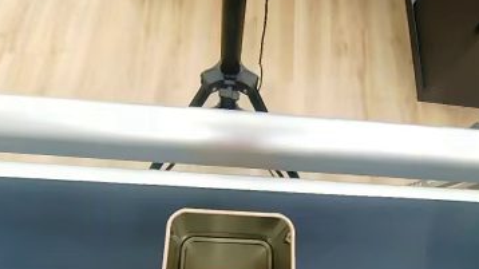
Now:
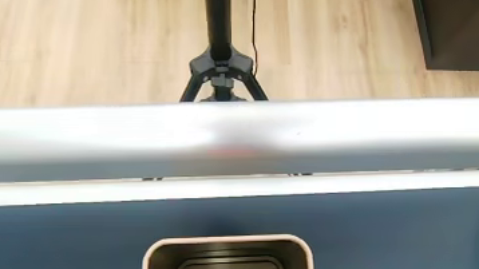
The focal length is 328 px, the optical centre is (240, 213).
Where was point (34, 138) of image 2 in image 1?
[76, 123]
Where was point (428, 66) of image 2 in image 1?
[419, 97]
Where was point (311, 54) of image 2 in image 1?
[311, 75]
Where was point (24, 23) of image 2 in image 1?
[42, 18]
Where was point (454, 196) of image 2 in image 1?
[420, 207]
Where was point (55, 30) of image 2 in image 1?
[71, 27]
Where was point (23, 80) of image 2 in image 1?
[35, 72]
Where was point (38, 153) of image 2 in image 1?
[78, 135]
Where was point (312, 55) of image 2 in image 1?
[312, 76]
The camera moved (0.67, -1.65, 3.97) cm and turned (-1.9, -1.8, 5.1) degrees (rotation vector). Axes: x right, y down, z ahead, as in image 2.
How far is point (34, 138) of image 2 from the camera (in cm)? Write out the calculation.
In image 1: (76, 123)
Lens distortion: small
Without the rotation = (76, 123) rotated by (1.9, 1.8, -5.1) degrees = (80, 127)
Disparity in x = 80 - 34 = 46 px
Pixels from centre = 80 - 240 = -160 px
Depth = (focal length · move right - pixels from centre · move ahead) / disparity = (328 · 0.67 - (-160) · 3.97) / 46 = (219.76 - (-635.2)) / 46 = 854.96 / 46 = 18.6 cm
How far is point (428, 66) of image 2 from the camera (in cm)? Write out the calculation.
In image 1: (419, 97)
Lens distortion: small
Without the rotation = (419, 97) rotated by (1.9, 1.8, -5.1) degrees = (423, 66)
Disparity in x = 423 - 428 = -5 px, too small to triangulate
Estimated depth ≈ 95.7 cm
